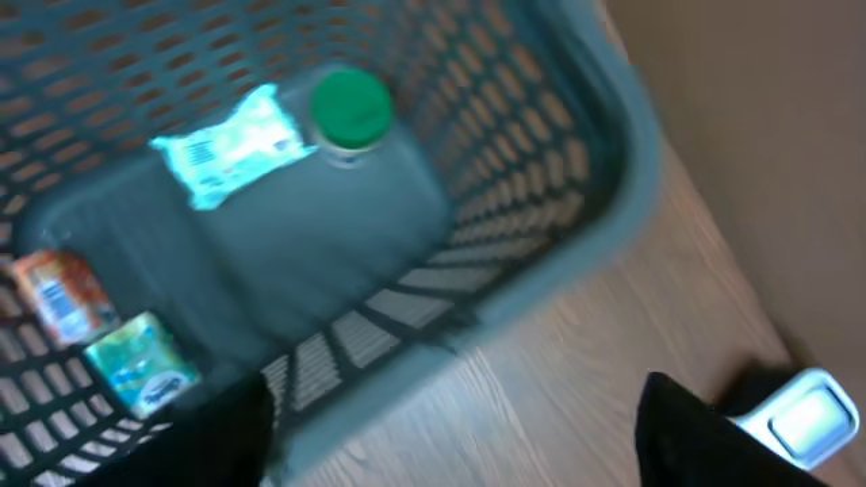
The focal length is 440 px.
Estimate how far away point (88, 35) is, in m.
0.266
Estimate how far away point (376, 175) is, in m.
0.453
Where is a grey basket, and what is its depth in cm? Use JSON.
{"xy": [568, 230], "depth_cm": 24.0}
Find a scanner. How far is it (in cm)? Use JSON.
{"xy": [812, 418], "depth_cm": 49.9}
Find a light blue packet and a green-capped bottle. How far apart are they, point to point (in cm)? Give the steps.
Light blue packet: pixel (228, 146), depth ≈ 39.4 cm
Green-capped bottle: pixel (353, 108), depth ≈ 37.4 cm
Gap in the image plane ≈ 12.1 cm
Depth gap = 39.4 - 37.4 = 2.0 cm
Distance = sqrt(gap in the image plane^2 + depth gap^2) = sqrt(12.1^2 + 2.0^2) = 12.3 cm
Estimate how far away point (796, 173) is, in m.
0.507
